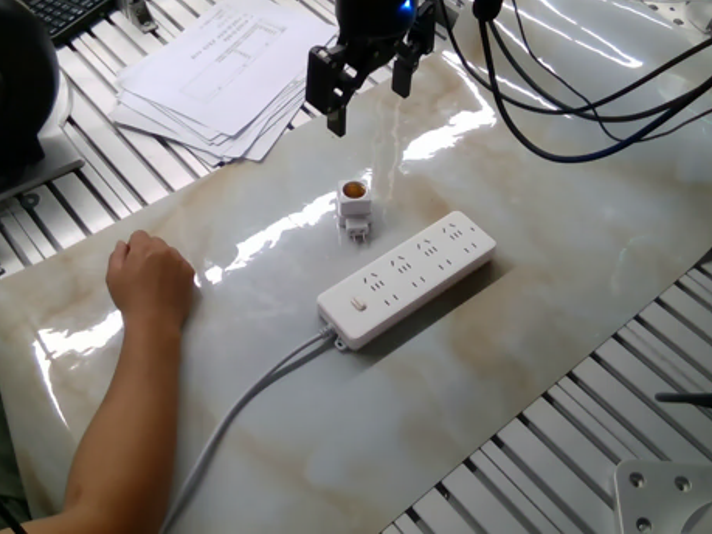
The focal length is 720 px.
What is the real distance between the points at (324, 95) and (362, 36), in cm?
6.2
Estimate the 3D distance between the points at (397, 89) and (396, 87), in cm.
0.3
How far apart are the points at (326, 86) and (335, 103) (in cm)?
3.1
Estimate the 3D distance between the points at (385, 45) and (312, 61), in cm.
7.7
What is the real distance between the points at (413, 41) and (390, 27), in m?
0.111
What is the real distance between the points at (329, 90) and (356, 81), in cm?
2.9
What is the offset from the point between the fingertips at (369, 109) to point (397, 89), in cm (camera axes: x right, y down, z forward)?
3.0, -2.5, 1.6
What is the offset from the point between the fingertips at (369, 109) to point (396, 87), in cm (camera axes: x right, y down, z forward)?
2.9, -2.7, 1.7
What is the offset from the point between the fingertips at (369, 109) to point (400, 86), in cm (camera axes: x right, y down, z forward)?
3.3, -2.6, 1.0
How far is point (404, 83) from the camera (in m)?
0.751
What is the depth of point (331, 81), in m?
0.657
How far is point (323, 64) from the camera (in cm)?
64.3
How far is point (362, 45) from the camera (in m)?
0.658
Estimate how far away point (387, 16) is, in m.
0.621
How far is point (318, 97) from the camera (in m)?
0.675
